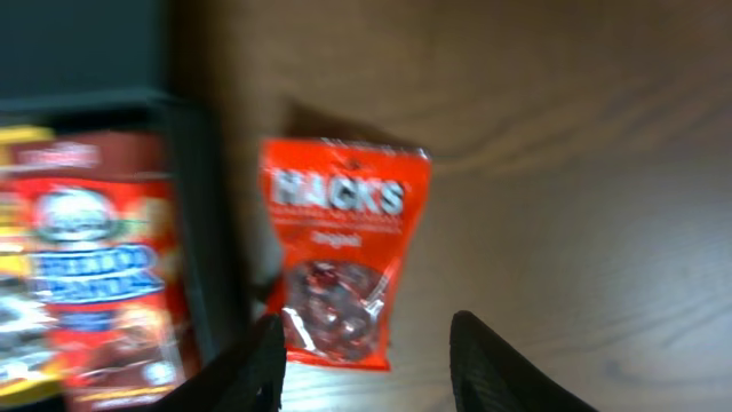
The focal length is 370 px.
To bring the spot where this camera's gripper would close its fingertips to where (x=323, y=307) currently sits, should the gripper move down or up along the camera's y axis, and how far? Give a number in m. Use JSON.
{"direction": "down", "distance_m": 0.034}

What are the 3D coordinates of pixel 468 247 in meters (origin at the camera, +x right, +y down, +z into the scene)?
(0.082, 0.033, 0.287)

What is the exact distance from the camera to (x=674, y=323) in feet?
1.040

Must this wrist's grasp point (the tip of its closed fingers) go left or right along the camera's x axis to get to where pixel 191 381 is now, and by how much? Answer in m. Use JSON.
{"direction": "left", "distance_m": 0.029}

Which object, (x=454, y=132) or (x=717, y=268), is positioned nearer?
(x=454, y=132)

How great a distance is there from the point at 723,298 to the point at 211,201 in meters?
0.421

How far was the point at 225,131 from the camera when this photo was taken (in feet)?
0.832

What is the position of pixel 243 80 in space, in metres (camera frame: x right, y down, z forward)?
(-0.080, -0.083, 0.248)

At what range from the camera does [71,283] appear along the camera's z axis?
0.177 meters

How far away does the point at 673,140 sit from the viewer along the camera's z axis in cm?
28.3

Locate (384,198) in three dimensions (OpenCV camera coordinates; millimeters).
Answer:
(15, -4, 258)

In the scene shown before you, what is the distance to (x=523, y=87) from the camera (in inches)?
10.45

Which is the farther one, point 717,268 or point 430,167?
point 717,268

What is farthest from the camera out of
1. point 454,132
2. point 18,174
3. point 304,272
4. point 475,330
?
point 454,132

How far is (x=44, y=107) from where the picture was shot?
170 mm

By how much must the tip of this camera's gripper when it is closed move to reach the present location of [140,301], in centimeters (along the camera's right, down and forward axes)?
(-10.9, 1.3, 8.6)

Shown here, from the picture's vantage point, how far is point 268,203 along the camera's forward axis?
0.237 metres

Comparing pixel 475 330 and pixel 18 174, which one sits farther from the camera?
pixel 18 174

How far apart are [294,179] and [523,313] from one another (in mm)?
214

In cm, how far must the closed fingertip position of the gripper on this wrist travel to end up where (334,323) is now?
16.5

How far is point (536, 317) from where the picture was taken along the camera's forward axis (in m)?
0.304

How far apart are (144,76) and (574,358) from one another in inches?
14.65

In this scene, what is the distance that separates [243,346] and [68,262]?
153 mm

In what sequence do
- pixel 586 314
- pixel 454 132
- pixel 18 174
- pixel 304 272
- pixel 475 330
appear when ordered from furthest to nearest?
pixel 586 314
pixel 454 132
pixel 304 272
pixel 18 174
pixel 475 330

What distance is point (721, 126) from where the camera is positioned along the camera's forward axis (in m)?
0.284

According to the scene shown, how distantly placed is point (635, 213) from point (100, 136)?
362 millimetres

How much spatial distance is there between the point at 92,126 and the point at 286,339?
6.58 inches
